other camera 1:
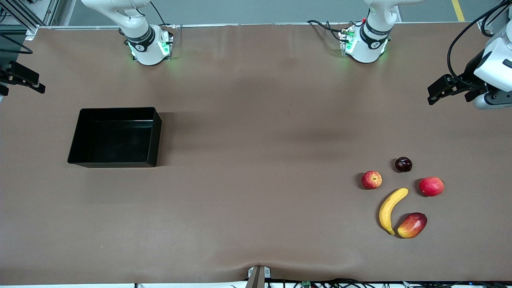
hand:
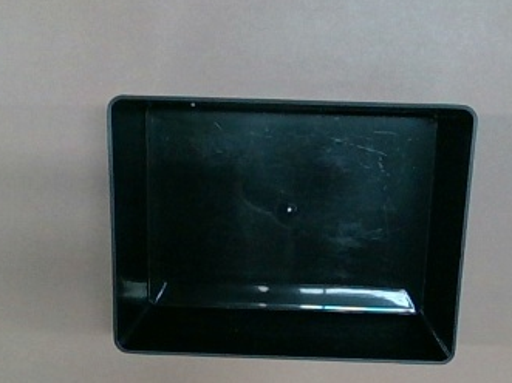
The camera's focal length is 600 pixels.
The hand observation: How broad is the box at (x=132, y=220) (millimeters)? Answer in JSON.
{"result_mm": 336}
